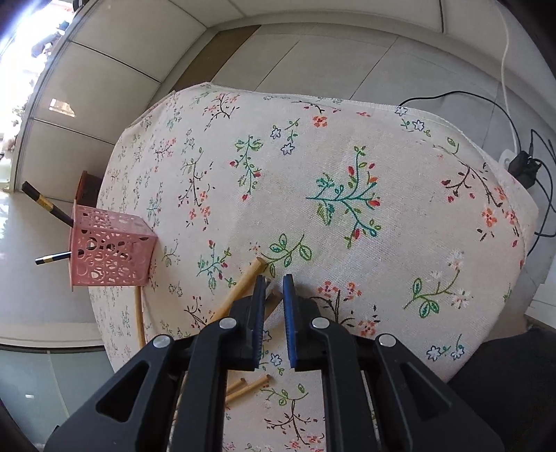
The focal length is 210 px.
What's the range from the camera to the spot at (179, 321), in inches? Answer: 7.2in or so.
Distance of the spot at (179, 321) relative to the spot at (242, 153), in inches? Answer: roughly 6.6in
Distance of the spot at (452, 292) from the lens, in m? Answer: That's 0.078m.
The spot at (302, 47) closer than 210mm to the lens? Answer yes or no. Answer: No
